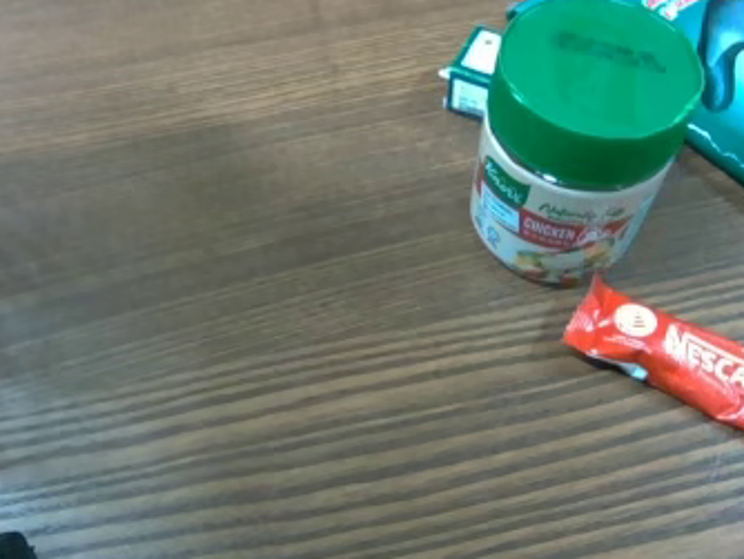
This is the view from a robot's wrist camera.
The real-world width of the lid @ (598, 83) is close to 6 cm.
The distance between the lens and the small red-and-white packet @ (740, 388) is 25 cm.
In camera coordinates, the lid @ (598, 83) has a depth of 22 cm.
